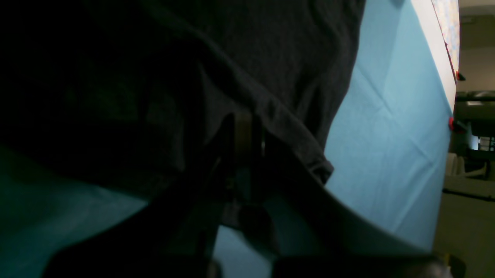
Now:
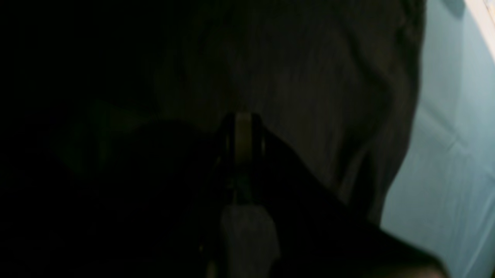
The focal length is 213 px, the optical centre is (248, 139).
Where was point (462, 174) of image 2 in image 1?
[387, 134]
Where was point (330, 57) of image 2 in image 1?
[293, 0]
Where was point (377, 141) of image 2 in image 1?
[325, 81]
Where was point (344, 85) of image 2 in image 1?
[303, 27]
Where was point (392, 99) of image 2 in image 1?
[338, 51]
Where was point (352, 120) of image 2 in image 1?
[307, 58]
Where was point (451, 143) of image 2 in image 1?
[380, 106]
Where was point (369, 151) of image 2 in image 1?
[319, 87]
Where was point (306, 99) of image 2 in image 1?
[273, 27]
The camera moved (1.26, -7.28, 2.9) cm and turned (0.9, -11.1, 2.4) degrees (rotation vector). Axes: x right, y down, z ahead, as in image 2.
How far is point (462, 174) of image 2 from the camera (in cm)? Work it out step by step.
In image 1: (387, 134)
Lens distortion: small
Without the rotation = (387, 134) rotated by (-0.9, 11.1, -2.4) degrees = (455, 129)
Parallax in y = 129 - 174 = -45 px
Pixels from centre = 129 - 139 = -10 px
Depth = (focal length * move down - pixels from centre * move ahead) / parallax = (213 * (-7.28) - (-10) * 2.9) / (-45) = (-1550.64 - (-29)) / (-45) = -1521.64 / (-45) = 33.8 cm
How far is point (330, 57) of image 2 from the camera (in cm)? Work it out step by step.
In image 1: (293, 0)
Lens distortion: small
Without the rotation = (293, 0) rotated by (-0.9, 11.1, -2.4) degrees = (331, -6)
Parallax in y = -6 - 57 = -63 px
Pixels from centre = -6 - 139 = -145 px
Depth = (focal length * move down - pixels from centre * move ahead) / parallax = (213 * (-7.28) - (-145) * 2.9) / (-63) = (-1550.64 - (-420.5)) / (-63) = -1130.14 / (-63) = 17.9 cm
